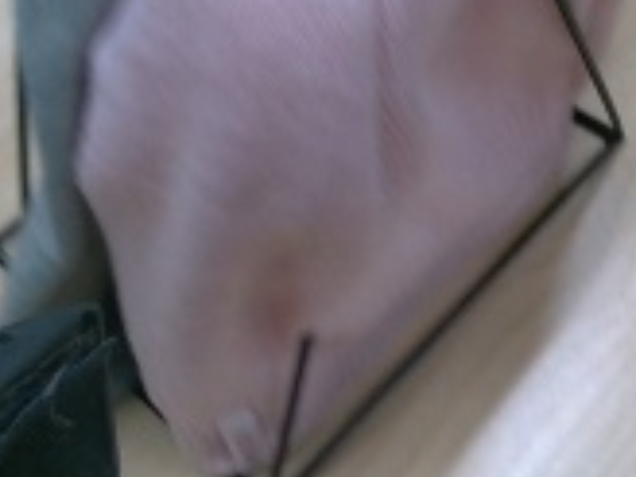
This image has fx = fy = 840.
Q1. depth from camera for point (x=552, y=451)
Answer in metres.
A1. Looks like 0.255m.

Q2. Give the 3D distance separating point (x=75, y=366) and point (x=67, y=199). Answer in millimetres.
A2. Approximately 123mm.

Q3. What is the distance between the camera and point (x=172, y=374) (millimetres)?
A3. Roughly 219mm from the viewpoint.

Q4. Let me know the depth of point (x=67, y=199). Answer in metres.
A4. 0.202m, roughly.

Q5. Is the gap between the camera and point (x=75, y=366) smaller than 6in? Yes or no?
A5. yes

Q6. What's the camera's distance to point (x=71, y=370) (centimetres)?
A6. It's roughly 8.5cm from the lens.

